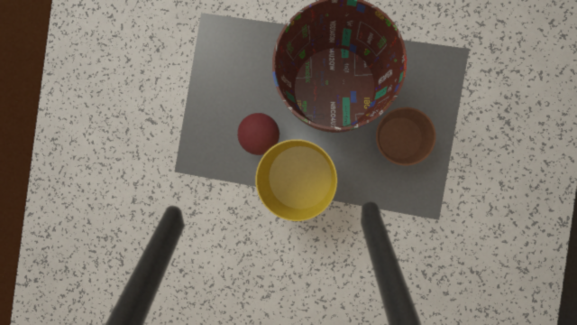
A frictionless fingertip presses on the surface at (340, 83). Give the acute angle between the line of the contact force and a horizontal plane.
90 deg.
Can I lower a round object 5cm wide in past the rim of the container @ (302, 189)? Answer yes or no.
Yes.
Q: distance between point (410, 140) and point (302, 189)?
16cm.
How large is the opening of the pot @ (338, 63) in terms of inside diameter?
13cm.
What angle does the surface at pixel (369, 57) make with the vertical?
12 deg.
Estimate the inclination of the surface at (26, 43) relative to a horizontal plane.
90 deg.
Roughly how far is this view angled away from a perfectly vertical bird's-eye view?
5 deg.
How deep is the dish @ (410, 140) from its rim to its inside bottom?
3cm.
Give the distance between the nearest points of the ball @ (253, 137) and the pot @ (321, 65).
3cm.
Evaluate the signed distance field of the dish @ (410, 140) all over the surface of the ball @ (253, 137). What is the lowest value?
13cm.
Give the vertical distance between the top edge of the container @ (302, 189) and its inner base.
8cm.
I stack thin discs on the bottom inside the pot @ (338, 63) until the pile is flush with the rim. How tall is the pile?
12cm.
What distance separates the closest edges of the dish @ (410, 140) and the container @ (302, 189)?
6cm.
